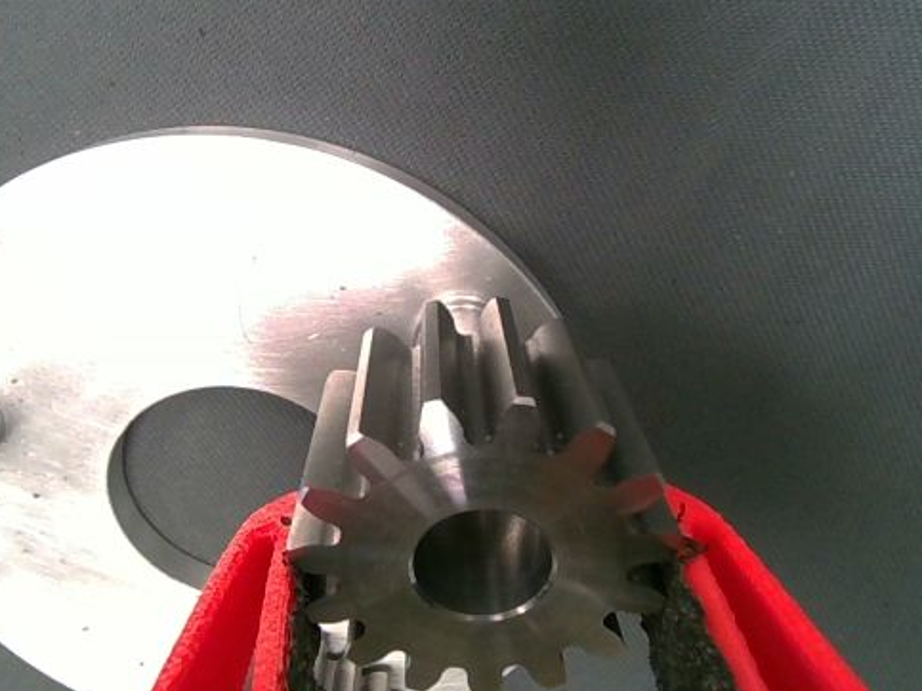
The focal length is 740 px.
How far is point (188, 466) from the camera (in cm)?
14.7
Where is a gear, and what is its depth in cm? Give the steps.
Location: (489, 548)
Opposite edges: (363, 352), (564, 675)
Size in the image = sqrt((564 - 363)**2 + (675 - 352)**2) = 380 px
Real size ~ 4.4 cm
Depth = focal length * real size / size in the image = 740 * 4.4 / 380 = 8.6 cm
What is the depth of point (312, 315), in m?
0.126
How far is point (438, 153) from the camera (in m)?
0.122
